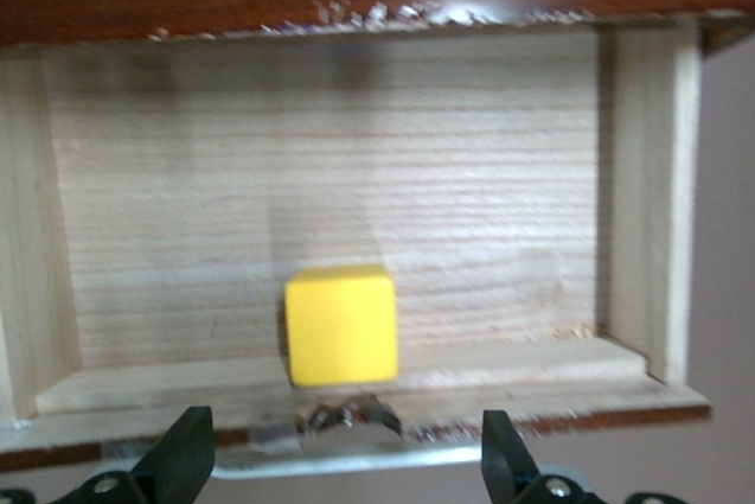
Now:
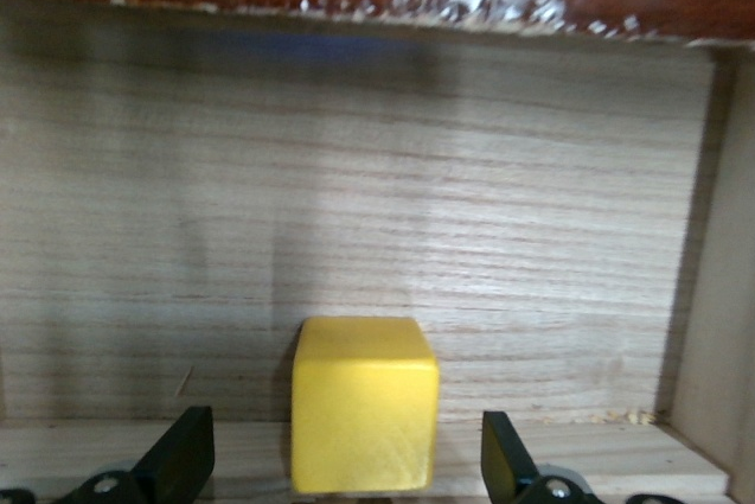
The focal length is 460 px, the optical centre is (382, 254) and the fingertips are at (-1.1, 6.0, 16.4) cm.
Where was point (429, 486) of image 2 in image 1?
[400, 378]
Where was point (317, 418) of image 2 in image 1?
[306, 326]
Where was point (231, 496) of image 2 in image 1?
[253, 396]
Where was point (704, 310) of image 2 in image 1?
[620, 234]
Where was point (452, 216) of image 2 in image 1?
[407, 179]
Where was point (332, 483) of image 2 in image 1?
[321, 376]
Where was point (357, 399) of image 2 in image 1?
[334, 310]
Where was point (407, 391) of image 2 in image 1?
[370, 302]
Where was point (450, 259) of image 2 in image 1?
[410, 212]
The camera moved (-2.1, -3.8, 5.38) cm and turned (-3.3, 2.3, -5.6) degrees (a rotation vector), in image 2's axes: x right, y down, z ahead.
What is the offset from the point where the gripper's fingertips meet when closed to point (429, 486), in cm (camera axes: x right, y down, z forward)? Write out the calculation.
Same point in image 1: (400, 378)
Lens distortion: small
Without the rotation = (400, 378) rotated by (3.3, -2.3, 5.6) degrees = (371, 350)
Disparity in y = 350 - 486 = -136 px
Pixels from centre = 350 - 254 = 96 px
Depth = (focal length * move down - pixels from centre * move ahead) / disparity = (460 * (-3.8) - 96 * 5.38) / (-136) = (-1748 - 516.48) / (-136) = -2264.48 / (-136) = 16.7 cm
Right of the camera = (x - centre x) * depth / focal length = (429 - 382) * 16.7 / 460 = 1.7 cm
Down from the camera = (y - centre y) * depth / focal length = (486 - 254) * 16.7 / 460 = 8.4 cm
From the fingertips = (right, down, depth) - fingertips = (1.7, 8.4, 16.7) - (-1.1, 6.0, 16.4) = (2.8, 2.4, 0.3) cm
Between the fingers? no
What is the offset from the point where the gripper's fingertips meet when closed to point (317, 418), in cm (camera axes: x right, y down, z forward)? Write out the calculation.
Same point in image 1: (306, 326)
Lens distortion: small
Without the rotation = (306, 326) rotated by (3.3, -2.3, 5.6) degrees = (282, 291)
Disparity in y = 291 - 418 = -127 px
Pixels from centre = 291 - 254 = 37 px
Depth = (focal length * move down - pixels from centre * move ahead) / disparity = (460 * (-3.8) - 37 * 5.38) / (-127) = (-1748 - 199.06) / (-127) = -1947.06 / (-127) = 15.3 cm
Right of the camera = (x - centre x) * depth / focal length = (317 - 382) * 15.3 / 460 = -2.2 cm
Down from the camera = (y - centre y) * depth / focal length = (418 - 254) * 15.3 / 460 = 5.5 cm
From the fingertips = (right, down, depth) - fingertips = (-2.2, 5.5, 15.3) - (-1.1, 6.0, 16.4) = (-1.1, -0.5, -1.1) cm
Between the fingers? yes
